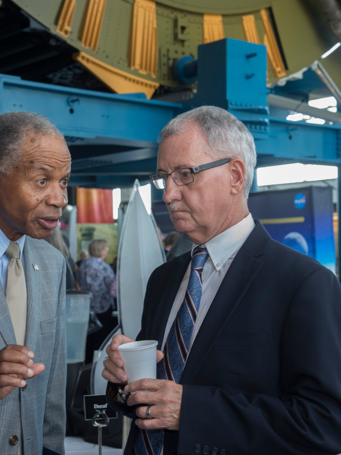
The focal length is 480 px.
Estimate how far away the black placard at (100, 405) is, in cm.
257.0
